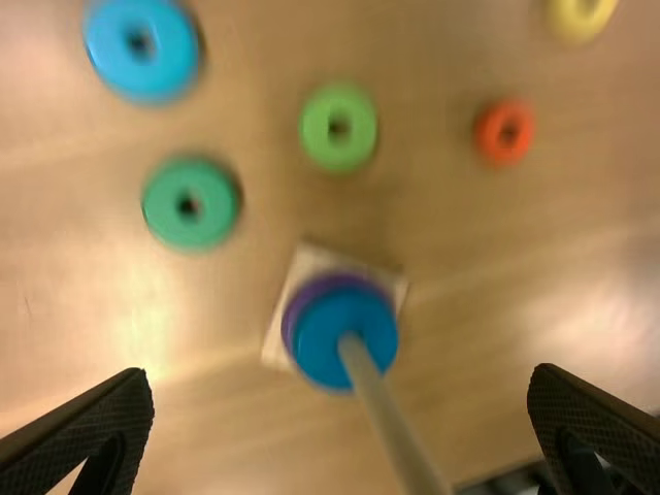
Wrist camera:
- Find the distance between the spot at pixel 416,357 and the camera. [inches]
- 12.7 inches
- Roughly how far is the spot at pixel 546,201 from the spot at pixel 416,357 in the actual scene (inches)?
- 6.4 inches
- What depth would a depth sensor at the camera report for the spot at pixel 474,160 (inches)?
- 12.0 inches
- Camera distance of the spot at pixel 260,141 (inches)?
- 10.7 inches
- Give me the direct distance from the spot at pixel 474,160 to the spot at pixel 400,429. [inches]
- 8.4 inches
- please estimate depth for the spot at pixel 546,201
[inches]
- 12.7 inches
